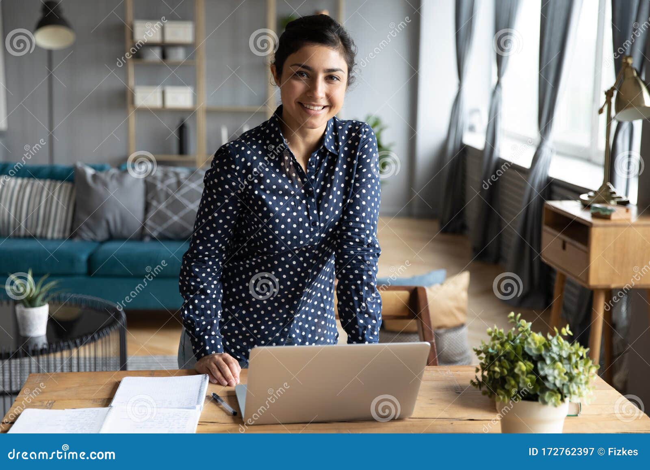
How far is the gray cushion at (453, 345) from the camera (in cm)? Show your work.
Opposite edges: (450, 328), (455, 365)
Real span parallel to the image plane ≈ 14.3 cm
Span in pixels = √((455 - 450)² + (365 - 328)²) = 37 px
Focal length ≈ 680 px
Depth = focal length × real span / span in pixels = 680 × 14.3 / 37 = 262.8 cm
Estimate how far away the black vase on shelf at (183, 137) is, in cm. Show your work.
Opposite edges: (182, 119), (183, 155)
Real span parallel to the image plane ≈ 34.2 cm
Span in pixels = √((183 - 182)² + (155 - 119)²) = 36 px
Depth = focal length × real span / span in pixels = 680 × 34.2 / 36 = 646.0 cm
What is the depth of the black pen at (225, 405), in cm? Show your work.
Opposite edges: (211, 393), (236, 415)
Real span parallel to the image plane ≈ 5.9 cm
Span in pixels = √((236 - 211)² + (415 - 393)²) = 33 px
Depth = focal length × real span / span in pixels = 680 × 5.9 / 33 = 121.6 cm
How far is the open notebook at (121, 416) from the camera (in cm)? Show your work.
Opposite edges: (23, 410), (201, 410)
Real span parallel to the image plane ≈ 29.7 cm
Span in pixels = 201 - 23 = 178 px
Depth = focal length × real span / span in pixels = 680 × 29.7 / 178 = 113.5 cm
